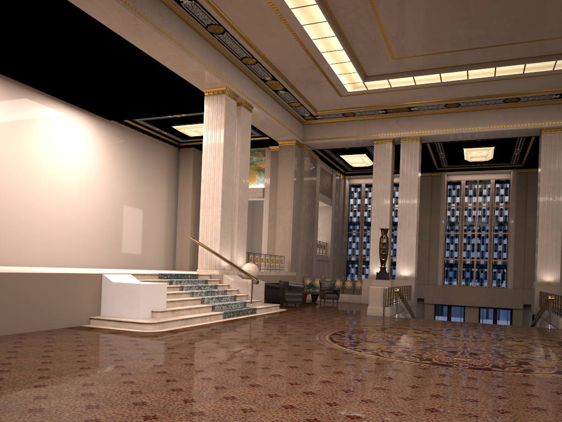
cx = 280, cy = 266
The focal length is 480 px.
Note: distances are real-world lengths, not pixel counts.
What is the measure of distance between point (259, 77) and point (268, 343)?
1052 cm

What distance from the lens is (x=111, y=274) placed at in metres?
9.58

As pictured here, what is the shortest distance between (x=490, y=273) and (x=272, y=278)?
12449mm

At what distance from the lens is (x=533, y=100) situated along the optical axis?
53.7 feet

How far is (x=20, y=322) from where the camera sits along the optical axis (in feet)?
25.3

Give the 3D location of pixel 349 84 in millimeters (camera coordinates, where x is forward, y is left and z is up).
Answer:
(15851, -2240, 5949)

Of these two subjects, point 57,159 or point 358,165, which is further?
point 358,165

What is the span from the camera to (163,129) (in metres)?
19.1

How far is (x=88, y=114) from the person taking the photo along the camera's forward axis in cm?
1663

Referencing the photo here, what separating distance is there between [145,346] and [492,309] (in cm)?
2045

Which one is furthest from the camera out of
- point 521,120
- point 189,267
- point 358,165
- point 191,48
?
point 358,165

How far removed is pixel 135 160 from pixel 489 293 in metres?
17.0

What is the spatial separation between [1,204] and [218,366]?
11159 mm

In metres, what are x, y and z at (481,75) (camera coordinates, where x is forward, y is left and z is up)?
(14.69, -6.08, 5.81)

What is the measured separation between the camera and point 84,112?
16.4 m

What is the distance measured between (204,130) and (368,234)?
14.1 meters

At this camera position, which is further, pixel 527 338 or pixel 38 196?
pixel 38 196

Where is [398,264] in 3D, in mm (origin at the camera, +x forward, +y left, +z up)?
(18359, -4449, 76)

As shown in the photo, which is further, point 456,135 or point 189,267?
point 189,267

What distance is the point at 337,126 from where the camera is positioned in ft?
63.0

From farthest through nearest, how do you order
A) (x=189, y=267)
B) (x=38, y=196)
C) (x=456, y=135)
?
(x=189, y=267) → (x=456, y=135) → (x=38, y=196)

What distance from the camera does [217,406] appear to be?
4061 millimetres

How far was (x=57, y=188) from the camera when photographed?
15507 mm
